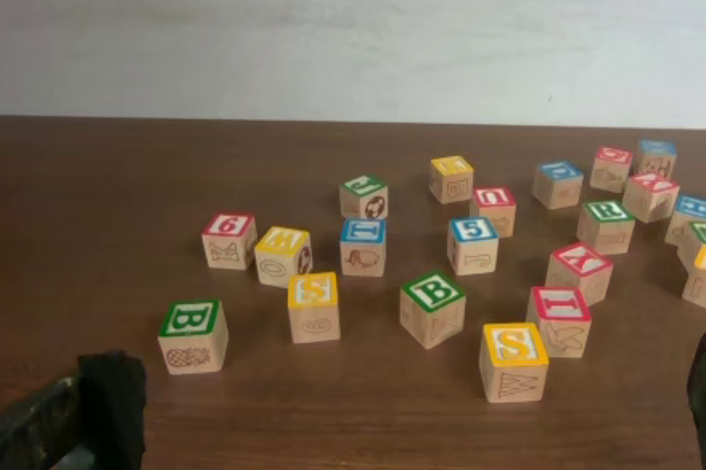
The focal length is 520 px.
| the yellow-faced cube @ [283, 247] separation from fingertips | 28 cm |
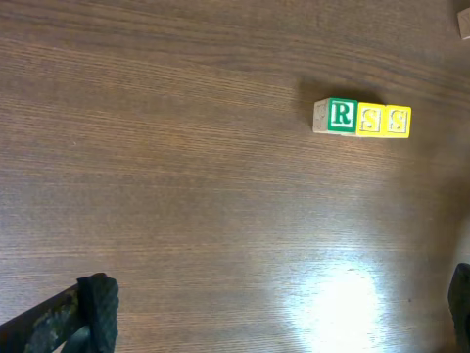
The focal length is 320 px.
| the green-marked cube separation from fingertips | 22 cm |
